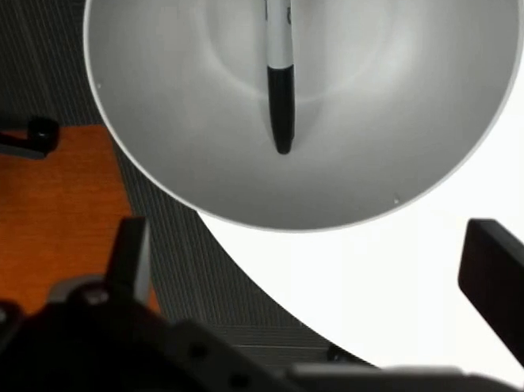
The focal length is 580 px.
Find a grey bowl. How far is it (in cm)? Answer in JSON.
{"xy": [395, 148], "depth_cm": 28.6}
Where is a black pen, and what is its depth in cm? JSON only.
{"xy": [278, 21], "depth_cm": 28.2}
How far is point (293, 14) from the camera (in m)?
0.30
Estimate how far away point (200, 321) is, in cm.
143.3
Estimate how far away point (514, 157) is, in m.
0.33
